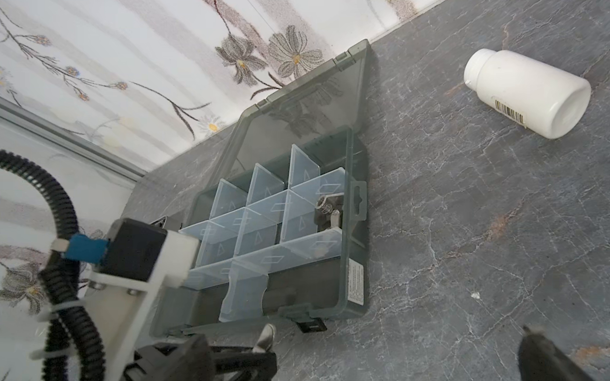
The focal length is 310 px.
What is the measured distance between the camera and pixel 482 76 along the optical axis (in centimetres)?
26.8

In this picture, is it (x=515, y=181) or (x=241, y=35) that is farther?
(x=241, y=35)

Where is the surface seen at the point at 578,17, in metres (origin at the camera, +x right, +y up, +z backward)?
(0.276, 0.164, -0.265)

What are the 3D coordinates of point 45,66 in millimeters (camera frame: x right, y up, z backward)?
(-501, 231, -712)

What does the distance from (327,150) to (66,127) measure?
0.744 metres

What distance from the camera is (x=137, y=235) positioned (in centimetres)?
20.7

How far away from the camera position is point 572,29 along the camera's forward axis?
0.264 meters

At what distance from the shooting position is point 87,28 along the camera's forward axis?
62.8cm

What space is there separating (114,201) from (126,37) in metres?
0.421

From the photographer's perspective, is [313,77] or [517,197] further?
[313,77]

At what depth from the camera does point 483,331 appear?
0.220 meters

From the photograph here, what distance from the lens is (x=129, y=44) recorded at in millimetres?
638

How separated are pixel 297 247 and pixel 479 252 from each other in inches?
6.92

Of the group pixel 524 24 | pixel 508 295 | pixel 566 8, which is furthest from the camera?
pixel 524 24

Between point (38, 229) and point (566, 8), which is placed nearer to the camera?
point (566, 8)

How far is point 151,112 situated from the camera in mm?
769

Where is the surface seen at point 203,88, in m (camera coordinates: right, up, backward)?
(-0.202, 0.200, -0.691)

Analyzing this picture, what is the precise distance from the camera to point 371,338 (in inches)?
11.05

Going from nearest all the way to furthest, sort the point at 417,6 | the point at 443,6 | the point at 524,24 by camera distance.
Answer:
the point at 524,24 < the point at 443,6 < the point at 417,6

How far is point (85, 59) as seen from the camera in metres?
0.680

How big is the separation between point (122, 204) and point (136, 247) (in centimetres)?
78.7

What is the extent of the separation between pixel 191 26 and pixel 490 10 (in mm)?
491

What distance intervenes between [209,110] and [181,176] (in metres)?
0.150
